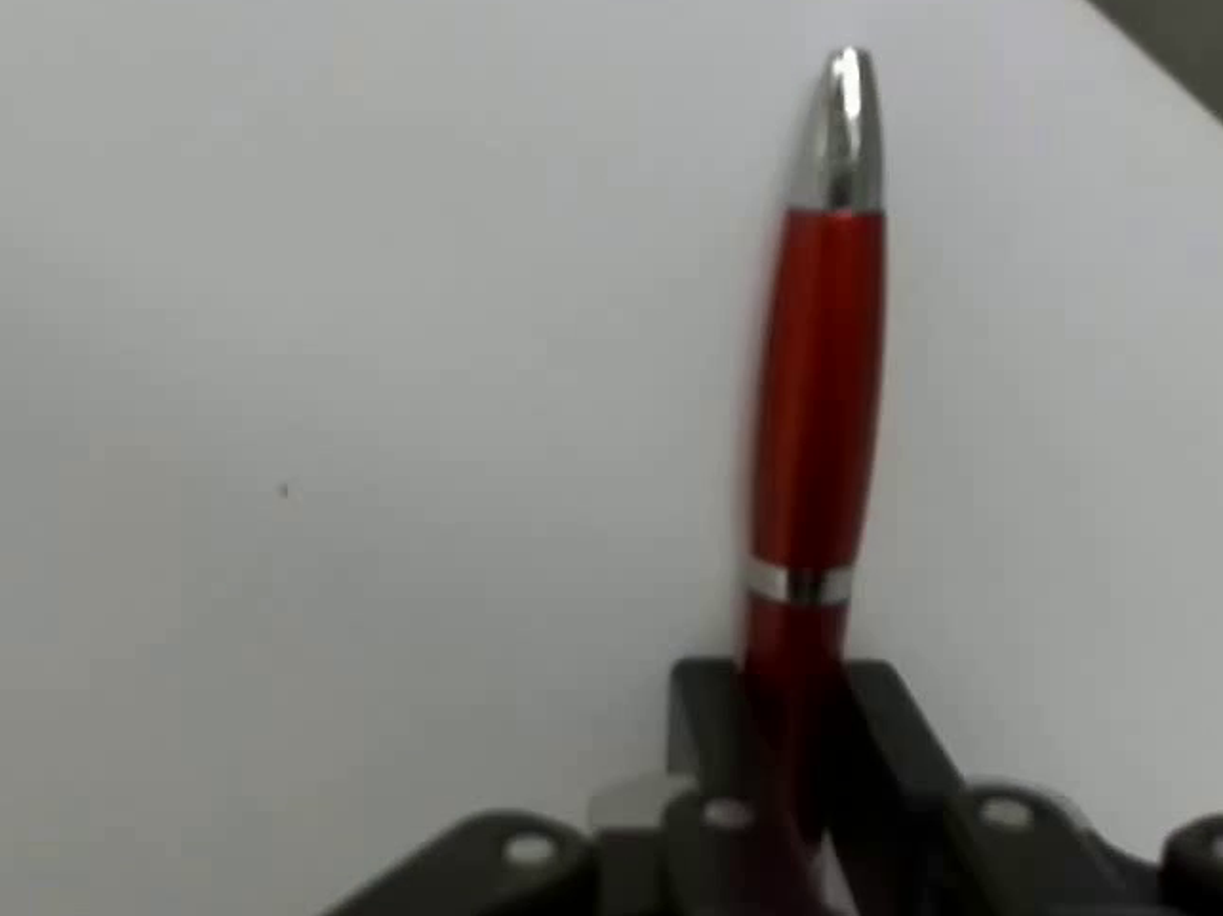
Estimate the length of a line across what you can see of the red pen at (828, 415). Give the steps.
Physical size ≈ 1.2 cm
Edge pixels: (759, 408), (874, 420)
Size in the image = √((874 - 759)² + (420 - 408)²) = 116 px
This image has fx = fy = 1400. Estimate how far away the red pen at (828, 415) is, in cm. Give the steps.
Distance from the camera = focal length · physical size / size in the image = 1400 · 1.2 / 116 = 14.5 cm
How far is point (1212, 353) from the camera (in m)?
0.158
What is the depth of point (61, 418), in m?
0.151
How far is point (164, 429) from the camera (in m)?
0.152
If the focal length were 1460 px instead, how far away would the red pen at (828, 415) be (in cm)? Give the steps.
Distance from the camera = focal length · physical size / size in the image = 1460 · 1.2 / 116 = 15.1 cm
